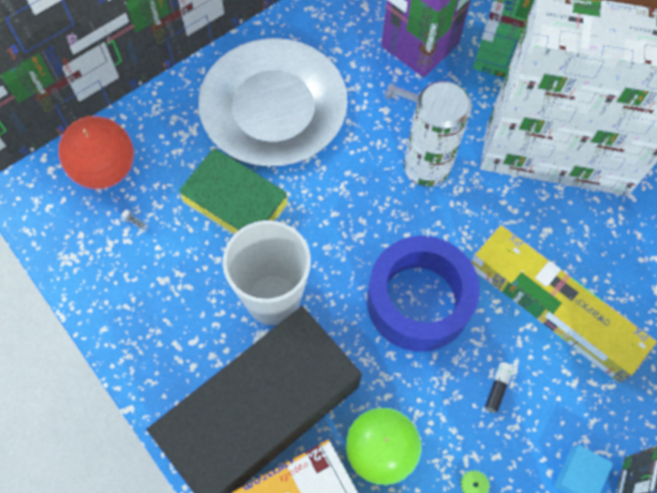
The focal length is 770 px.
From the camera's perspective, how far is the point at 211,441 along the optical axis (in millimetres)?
696

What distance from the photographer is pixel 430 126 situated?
0.756 meters

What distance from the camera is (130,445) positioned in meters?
1.675

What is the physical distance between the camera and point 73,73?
3.480 ft

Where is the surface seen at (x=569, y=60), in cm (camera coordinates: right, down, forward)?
(21.1, -16.2, 68.3)

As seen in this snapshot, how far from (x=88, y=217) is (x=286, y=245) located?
0.246 meters

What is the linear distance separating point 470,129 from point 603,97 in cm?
20.3

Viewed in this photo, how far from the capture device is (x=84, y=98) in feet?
3.654

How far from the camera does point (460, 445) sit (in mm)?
762

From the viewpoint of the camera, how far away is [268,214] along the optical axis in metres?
0.826

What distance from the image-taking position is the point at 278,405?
2.327 ft

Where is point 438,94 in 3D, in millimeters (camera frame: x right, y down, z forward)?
(107, -149, 761)

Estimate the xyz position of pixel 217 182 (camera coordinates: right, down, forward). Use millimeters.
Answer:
(-121, -70, 840)

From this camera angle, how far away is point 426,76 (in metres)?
0.929
